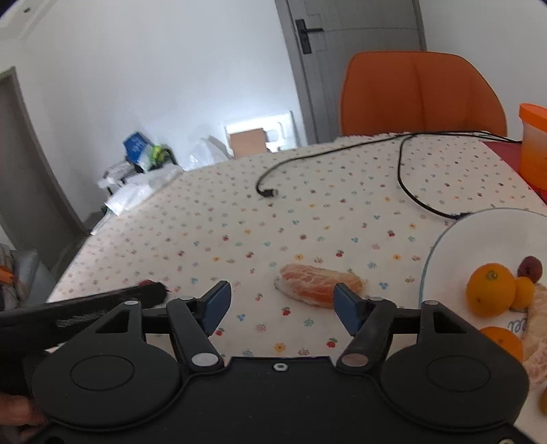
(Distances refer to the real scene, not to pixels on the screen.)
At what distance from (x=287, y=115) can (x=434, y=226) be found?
1498 millimetres

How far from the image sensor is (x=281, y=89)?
146.4cm

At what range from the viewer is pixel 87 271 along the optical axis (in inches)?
11.79

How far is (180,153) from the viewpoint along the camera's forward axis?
5.874ft

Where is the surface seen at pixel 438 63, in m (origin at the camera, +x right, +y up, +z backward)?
(0.429, 0.441, -0.488)

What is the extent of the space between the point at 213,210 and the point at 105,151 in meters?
2.153

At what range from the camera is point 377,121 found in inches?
21.51

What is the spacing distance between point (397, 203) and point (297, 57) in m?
1.433

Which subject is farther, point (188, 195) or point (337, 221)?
point (188, 195)

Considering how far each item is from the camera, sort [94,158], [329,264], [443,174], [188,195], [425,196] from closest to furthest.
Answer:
[329,264]
[425,196]
[443,174]
[188,195]
[94,158]

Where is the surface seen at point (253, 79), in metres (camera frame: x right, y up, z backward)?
(-0.176, 0.931, -1.429)

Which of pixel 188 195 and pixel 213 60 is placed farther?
pixel 213 60

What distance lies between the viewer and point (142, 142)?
1623 mm

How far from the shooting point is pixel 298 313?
0.623 ft

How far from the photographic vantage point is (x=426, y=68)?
0.507 m

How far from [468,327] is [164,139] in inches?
80.07

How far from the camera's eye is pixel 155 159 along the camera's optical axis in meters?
1.630

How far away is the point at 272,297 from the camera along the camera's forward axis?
0.683 ft

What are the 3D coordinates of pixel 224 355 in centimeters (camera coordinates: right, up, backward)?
(-4.3, -9.8, -17.2)

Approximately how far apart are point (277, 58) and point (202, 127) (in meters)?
0.706

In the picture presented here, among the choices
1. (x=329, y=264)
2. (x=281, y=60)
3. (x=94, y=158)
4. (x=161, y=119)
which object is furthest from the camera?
(x=94, y=158)

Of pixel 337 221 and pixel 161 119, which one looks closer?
pixel 337 221

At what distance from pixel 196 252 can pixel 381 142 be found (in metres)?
0.349
